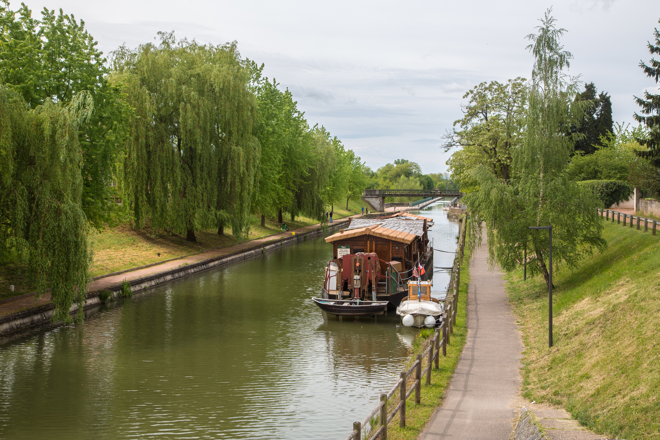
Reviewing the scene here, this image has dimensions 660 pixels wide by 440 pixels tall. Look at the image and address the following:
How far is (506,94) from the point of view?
46.1 metres

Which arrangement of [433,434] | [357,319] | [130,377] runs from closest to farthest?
[433,434], [130,377], [357,319]

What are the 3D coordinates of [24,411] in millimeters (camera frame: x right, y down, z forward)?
(-7544, 4735, 13164)

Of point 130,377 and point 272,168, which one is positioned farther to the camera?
point 272,168

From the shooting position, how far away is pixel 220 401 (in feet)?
45.9

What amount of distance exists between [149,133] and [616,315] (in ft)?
93.4

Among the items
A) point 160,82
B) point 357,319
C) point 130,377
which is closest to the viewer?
point 130,377

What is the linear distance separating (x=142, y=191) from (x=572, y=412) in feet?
96.1

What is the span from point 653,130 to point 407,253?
2033 centimetres

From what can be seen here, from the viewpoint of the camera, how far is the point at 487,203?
2311cm

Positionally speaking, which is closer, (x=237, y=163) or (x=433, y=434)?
(x=433, y=434)

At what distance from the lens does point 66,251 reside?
18266 mm

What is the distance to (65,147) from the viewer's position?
18.3 metres

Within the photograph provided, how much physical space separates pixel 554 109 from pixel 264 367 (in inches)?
604

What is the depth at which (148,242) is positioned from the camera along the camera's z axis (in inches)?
1425

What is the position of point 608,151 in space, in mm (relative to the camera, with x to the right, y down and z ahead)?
(24041, -5861, 45875)

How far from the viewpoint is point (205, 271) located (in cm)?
3397

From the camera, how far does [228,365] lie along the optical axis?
16.9m

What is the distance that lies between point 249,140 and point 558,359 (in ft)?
95.3

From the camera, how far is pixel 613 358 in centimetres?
1189

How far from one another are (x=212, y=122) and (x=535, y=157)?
73.6ft

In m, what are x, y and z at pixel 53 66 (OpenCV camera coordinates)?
(-11.94, -6.62, 23.00)

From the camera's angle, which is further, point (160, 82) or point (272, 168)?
point (272, 168)
